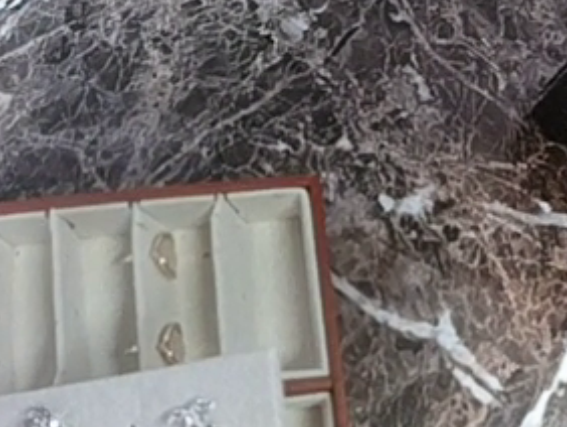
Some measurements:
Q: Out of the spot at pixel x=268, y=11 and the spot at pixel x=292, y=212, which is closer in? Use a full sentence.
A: In the comparison between the spot at pixel x=268, y=11 and the spot at pixel x=292, y=212, the closer to the camera is the spot at pixel x=292, y=212.
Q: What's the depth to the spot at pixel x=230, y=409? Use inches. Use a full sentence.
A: The camera sees the spot at pixel x=230, y=409 at a depth of 4.3 inches.
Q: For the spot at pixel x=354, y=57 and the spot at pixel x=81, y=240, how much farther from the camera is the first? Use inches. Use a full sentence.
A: The depth of the spot at pixel x=354, y=57 minus the depth of the spot at pixel x=81, y=240 comes out to 1.9 inches.
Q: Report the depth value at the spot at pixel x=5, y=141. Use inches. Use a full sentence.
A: The distance from the camera to the spot at pixel x=5, y=141 comes out to 8.9 inches.
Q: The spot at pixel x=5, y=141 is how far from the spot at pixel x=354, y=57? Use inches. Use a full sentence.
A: The 3D distance between the spot at pixel x=354, y=57 and the spot at pixel x=5, y=141 comes to 5.0 inches.
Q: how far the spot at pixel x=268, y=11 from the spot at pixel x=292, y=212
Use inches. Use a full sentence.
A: As the crow flies, the spot at pixel x=268, y=11 to the spot at pixel x=292, y=212 is 3.6 inches.
